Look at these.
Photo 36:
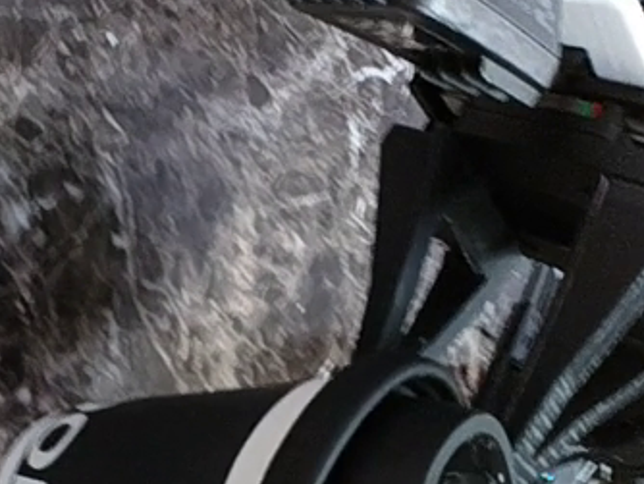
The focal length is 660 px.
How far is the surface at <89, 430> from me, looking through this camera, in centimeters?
14.6 centimetres
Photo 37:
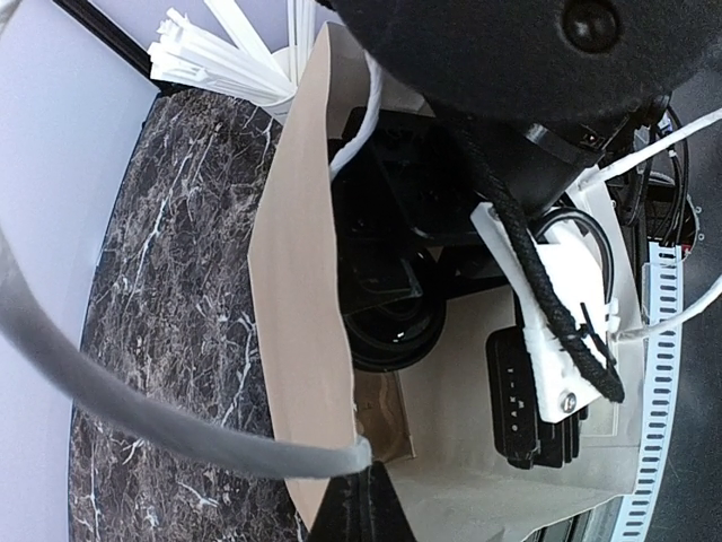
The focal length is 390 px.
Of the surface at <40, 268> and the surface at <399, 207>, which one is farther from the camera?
the surface at <40, 268>
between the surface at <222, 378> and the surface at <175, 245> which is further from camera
the surface at <175, 245>
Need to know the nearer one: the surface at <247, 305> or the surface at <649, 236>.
the surface at <649, 236>
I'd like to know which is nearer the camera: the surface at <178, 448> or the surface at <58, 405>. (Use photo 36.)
the surface at <178, 448>
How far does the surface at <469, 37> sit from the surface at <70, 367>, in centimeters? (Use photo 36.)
14.7 centimetres
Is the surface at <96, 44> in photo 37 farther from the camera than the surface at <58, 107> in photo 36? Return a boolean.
true
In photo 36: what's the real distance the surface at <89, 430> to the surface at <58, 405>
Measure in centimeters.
4.2 centimetres
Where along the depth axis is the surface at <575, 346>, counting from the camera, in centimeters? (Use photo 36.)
13.6 centimetres
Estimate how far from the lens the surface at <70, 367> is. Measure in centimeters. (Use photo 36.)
18.7 centimetres
